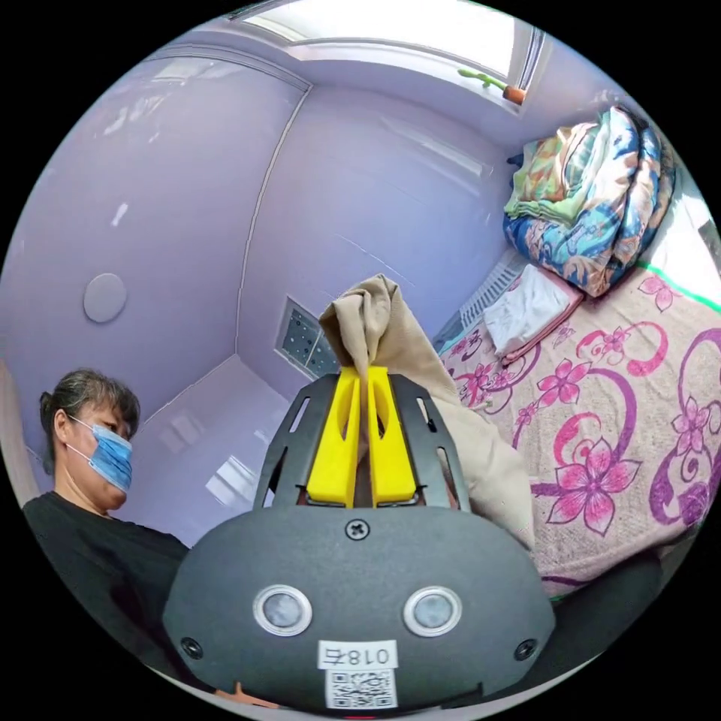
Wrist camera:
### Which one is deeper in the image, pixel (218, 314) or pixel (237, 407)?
Pixel (237, 407) lies farther out.

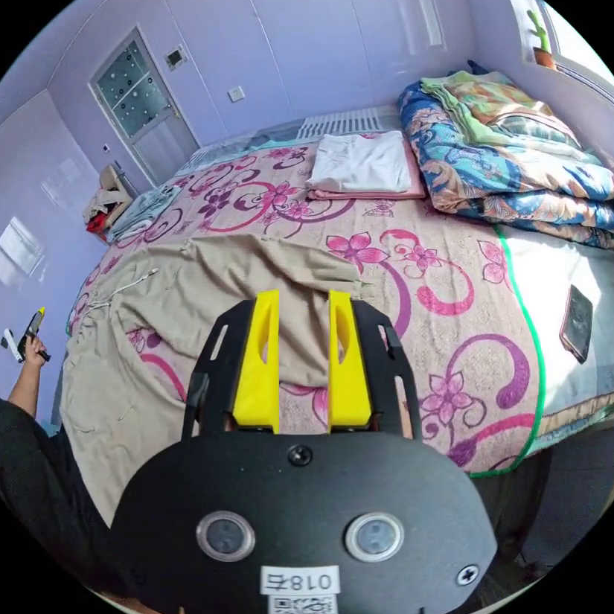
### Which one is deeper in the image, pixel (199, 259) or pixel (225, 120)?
Pixel (225, 120) lies farther out.

